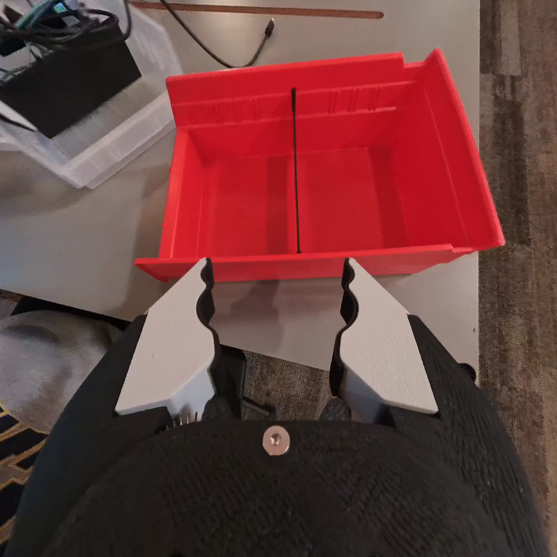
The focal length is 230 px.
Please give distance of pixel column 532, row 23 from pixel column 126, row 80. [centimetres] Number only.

227.5

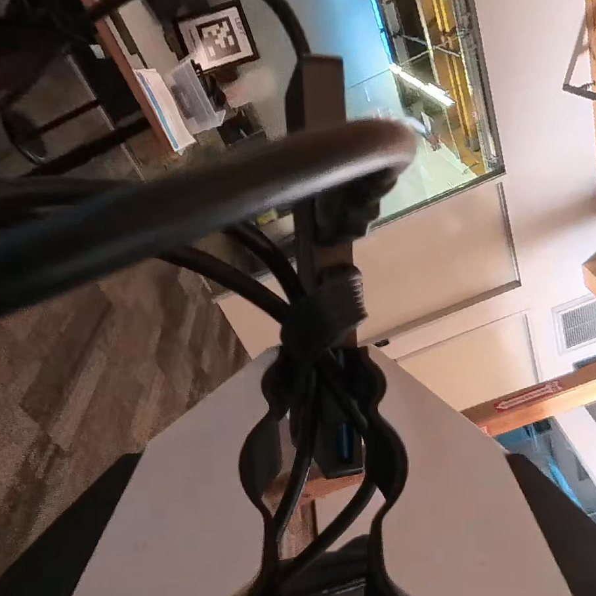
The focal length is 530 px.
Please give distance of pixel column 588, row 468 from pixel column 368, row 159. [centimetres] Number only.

511.5

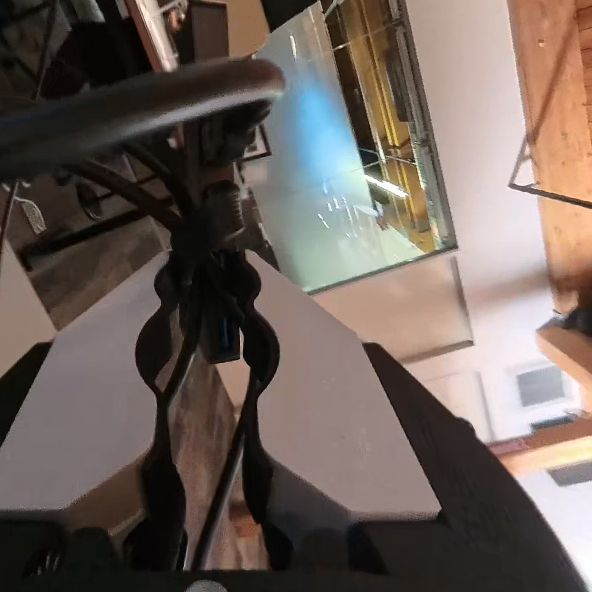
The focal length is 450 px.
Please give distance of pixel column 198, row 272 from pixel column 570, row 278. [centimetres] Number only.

474.2

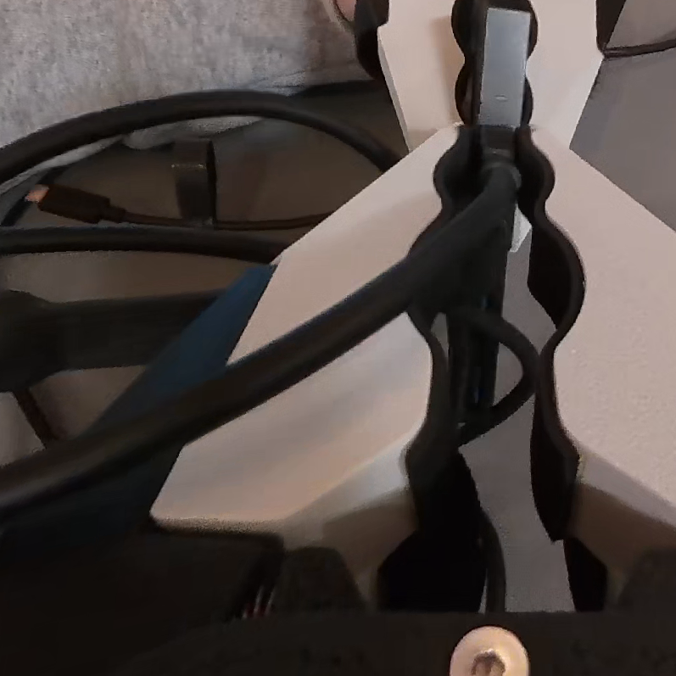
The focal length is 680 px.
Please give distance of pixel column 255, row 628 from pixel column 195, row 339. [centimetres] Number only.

3.9

